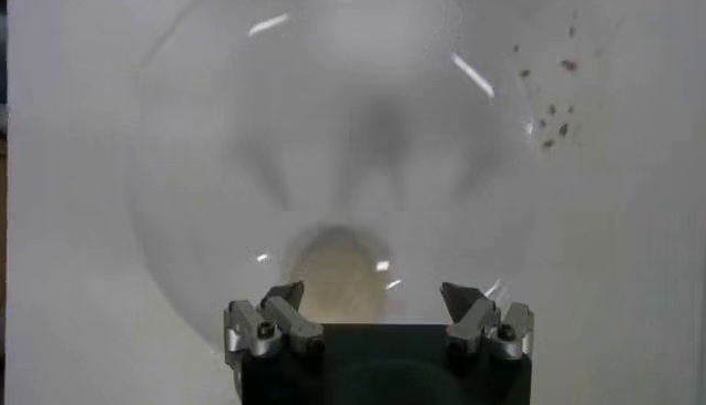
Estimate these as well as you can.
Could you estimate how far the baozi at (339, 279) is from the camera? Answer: 286 mm
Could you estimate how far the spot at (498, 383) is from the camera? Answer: 130 mm
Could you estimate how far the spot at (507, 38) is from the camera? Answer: 305 mm
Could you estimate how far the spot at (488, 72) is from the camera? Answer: 289 mm
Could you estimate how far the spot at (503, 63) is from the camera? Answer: 303 mm
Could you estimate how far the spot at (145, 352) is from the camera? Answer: 289 mm
